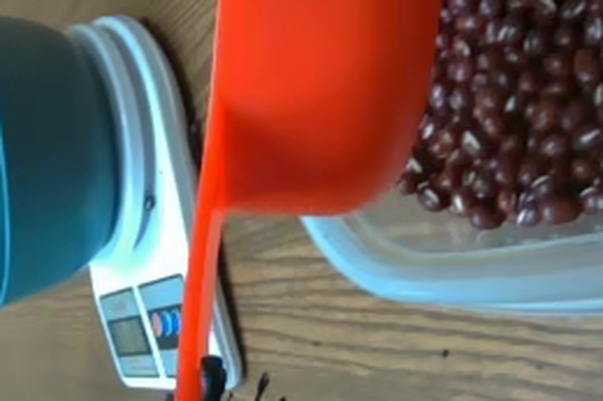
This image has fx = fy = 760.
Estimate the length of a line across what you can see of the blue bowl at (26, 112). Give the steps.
Physical size ≈ 13.8 cm
Opposite edges: (14, 19), (48, 286)
Apparent size = √((48 - 14)² + (286 - 19)²) = 269 px
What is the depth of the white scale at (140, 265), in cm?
44.0
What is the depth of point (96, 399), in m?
0.597
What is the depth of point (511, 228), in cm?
17.7
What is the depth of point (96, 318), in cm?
57.7
